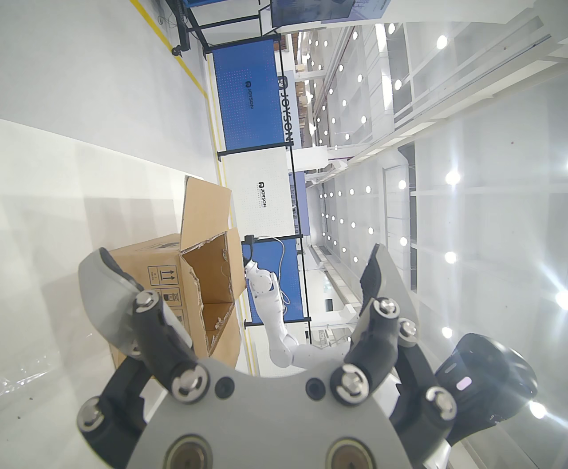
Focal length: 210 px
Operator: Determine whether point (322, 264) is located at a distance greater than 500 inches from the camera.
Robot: no
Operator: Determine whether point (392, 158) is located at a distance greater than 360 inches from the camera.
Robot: no
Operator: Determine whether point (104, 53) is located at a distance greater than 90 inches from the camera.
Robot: no
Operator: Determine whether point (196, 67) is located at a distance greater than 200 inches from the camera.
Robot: no
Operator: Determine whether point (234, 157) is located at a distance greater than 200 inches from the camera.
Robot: no
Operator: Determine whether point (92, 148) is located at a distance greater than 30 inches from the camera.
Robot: no
